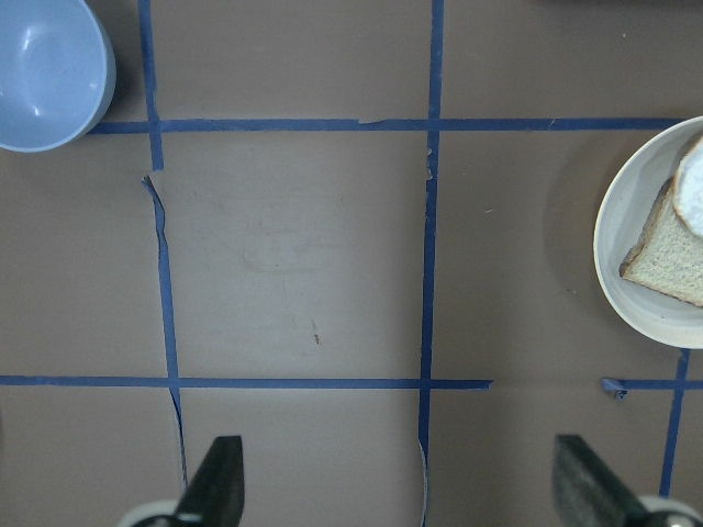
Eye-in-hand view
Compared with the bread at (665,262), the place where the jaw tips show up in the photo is lower.
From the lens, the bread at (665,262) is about 438 mm away.
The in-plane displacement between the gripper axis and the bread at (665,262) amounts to 253 mm to the right and 28 mm up.
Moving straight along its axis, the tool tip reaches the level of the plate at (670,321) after 300 mm.
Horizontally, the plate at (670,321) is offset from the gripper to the right.
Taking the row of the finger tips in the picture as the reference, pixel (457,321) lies above it.
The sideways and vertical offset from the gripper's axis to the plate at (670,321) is 270 mm to the right and 27 mm down.
